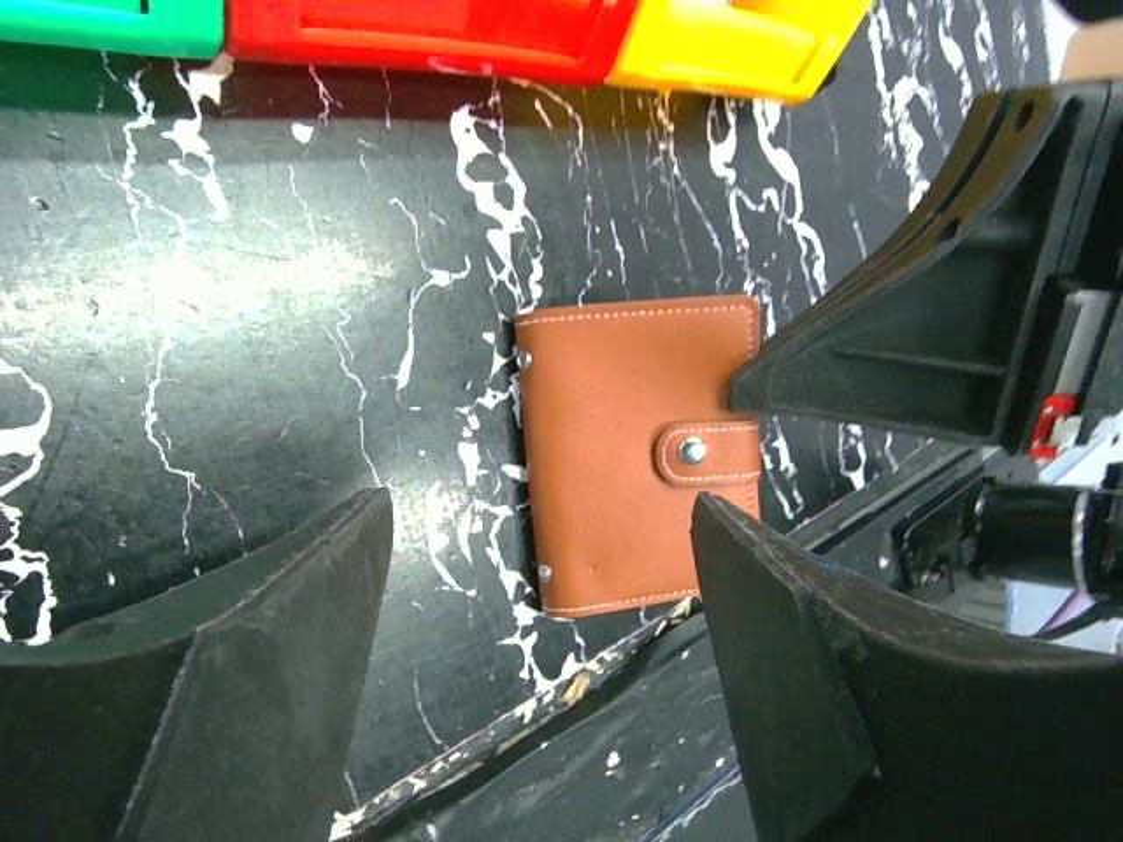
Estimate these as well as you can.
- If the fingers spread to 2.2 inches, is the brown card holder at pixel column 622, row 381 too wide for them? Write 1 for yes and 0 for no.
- 1
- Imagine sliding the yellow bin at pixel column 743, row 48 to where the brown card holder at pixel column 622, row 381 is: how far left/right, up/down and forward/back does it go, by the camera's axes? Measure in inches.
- left 1.9 inches / down 4.9 inches / back 0.8 inches
